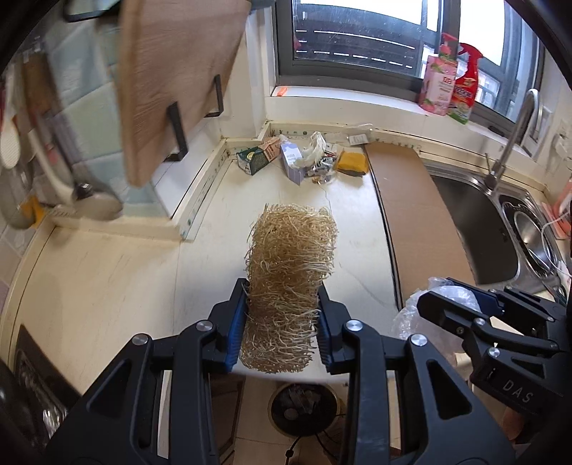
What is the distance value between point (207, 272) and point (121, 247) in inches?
9.33

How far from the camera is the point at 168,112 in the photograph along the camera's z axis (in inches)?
9.49

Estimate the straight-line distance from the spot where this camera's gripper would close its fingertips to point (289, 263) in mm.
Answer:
38

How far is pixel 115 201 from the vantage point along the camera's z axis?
0.34 meters

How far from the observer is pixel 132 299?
1.059 ft

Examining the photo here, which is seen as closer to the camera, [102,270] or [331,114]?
[102,270]

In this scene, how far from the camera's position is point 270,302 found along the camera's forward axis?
0.314 ft

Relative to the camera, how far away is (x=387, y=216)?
40.0cm

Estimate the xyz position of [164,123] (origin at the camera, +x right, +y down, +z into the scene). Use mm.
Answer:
(-163, -144, 247)

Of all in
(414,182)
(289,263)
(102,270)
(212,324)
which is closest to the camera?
(212,324)

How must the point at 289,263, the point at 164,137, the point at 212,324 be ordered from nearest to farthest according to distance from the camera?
the point at 212,324
the point at 289,263
the point at 164,137

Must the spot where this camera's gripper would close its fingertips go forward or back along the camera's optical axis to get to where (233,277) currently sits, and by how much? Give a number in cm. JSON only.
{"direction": "forward", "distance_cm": 21.9}

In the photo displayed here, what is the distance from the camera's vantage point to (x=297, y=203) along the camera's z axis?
44.2 cm

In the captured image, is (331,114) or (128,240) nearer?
(128,240)

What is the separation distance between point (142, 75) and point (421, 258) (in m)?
0.49

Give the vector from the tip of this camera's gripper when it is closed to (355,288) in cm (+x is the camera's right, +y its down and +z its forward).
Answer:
(11.3, 6.0, 19.3)

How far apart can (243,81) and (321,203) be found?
0.34 meters

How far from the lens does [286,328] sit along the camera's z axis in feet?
0.30

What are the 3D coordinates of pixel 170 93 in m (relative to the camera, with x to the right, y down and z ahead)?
(-0.150, -0.179, 0.225)

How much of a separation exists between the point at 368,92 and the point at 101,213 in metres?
0.82

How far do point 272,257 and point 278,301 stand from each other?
0.02m

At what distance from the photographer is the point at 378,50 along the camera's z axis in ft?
1.70

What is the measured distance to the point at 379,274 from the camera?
1.094 feet

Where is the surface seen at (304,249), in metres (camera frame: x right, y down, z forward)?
(0.009, 0.010, 0.098)

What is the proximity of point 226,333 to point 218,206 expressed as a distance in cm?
40.5

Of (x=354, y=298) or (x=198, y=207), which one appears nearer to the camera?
(x=354, y=298)

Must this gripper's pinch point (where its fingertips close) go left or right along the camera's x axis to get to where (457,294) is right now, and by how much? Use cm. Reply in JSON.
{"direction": "right", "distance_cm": 14.6}
